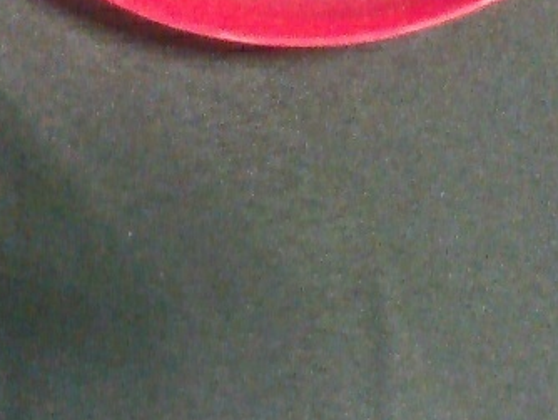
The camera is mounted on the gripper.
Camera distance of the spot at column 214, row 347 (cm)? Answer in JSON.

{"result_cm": 23.2}

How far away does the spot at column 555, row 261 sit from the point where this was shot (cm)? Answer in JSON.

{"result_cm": 23.2}

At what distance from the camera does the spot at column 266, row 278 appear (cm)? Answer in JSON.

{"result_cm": 23.3}

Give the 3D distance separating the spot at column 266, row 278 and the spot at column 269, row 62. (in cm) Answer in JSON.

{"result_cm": 4.9}

